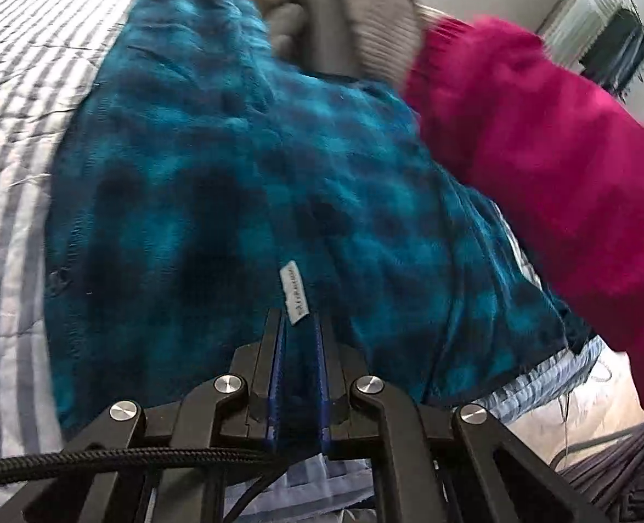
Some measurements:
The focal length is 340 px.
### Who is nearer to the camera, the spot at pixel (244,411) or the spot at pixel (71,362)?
the spot at pixel (244,411)

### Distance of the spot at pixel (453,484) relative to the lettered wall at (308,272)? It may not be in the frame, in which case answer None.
None

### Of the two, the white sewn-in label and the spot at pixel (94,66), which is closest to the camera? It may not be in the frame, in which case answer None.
the white sewn-in label

